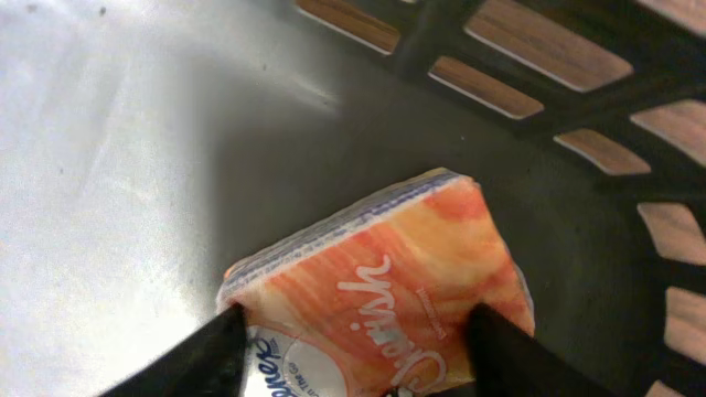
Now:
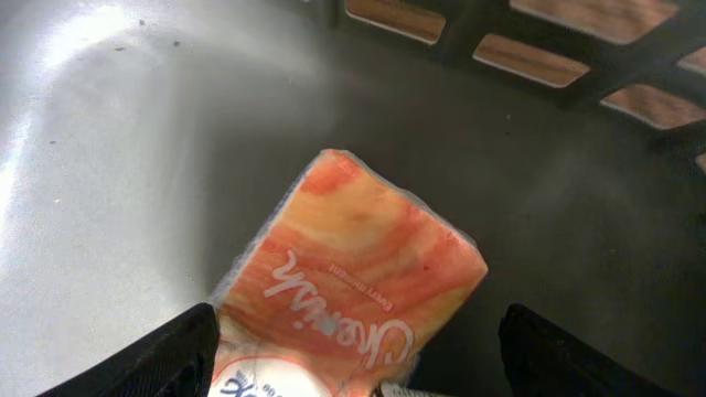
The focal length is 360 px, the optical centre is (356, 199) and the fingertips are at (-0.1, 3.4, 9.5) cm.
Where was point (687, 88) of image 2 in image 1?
[634, 142]
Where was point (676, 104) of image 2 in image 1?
[623, 153]
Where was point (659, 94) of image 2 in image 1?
[608, 141]
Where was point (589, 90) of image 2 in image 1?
[544, 127]
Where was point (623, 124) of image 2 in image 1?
[574, 161]
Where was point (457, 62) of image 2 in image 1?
[412, 76]
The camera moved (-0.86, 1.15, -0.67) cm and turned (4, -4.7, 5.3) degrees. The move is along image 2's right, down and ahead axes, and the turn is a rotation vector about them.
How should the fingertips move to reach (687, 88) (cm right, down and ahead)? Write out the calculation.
In image 1: (634, 142)
Lens distortion: small
Without the rotation = (634, 142) rotated by (-4, 4.7, -5.3) degrees = (675, 136)
Disparity in y = 136 - 88 = 48 px
Pixels from centre = 136 - 199 = -63 px
Depth = (focal length * move down - pixels from centre * move ahead) / disparity = (360 * 1.15 - (-63) * (-0.67)) / 48 = (414 - 42.21) / 48 = 371.79 / 48 = 7.7 cm
Right of the camera = (x - centre x) * depth / focal length = (687 - 356) * 7.7 / 360 = 7.1 cm
Down from the camera = (y - centre y) * depth / focal length = (88 - 199) * 7.7 / 360 = -2.4 cm
Offset = (right, down, depth) - fingertips = (7.1, -2.4, 7.7) - (-0.1, 3.4, 9.5) = (7.2, -5.8, -1.8) cm
Between the fingers? no
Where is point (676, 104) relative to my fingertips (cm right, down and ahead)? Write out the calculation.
In image 1: (623, 153)
Lens distortion: small
Without the rotation = (623, 153) rotated by (-4, 4.7, -5.3) degrees = (664, 149)
Disparity in y = 149 - 104 = 45 px
Pixels from centre = 149 - 199 = -50 px
Depth = (focal length * move down - pixels from centre * move ahead) / disparity = (360 * 1.15 - (-50) * (-0.67)) / 45 = (414 - 33.5) / 45 = 380.5 / 45 = 8.5 cm
Right of the camera = (x - centre x) * depth / focal length = (676 - 356) * 8.5 / 360 = 7.6 cm
Down from the camera = (y - centre y) * depth / focal length = (104 - 199) * 8.5 / 360 = -2.2 cm
Offset = (right, down, depth) - fingertips = (7.6, -2.2, 8.5) - (-0.1, 3.4, 9.5) = (7.7, -5.6, -1.0) cm
Between the fingers? no
